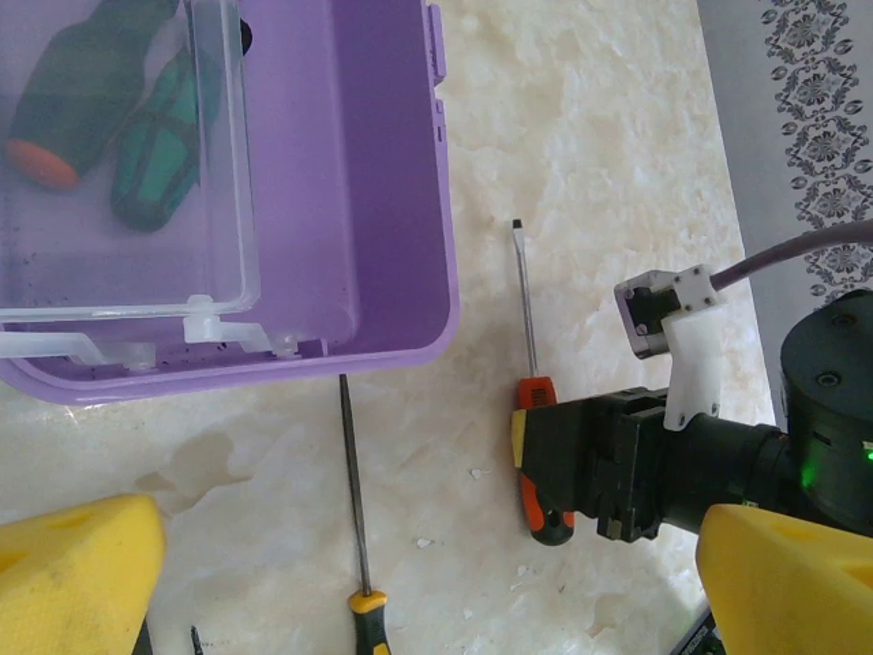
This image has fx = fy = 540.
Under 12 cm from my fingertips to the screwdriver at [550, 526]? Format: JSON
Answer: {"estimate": false}
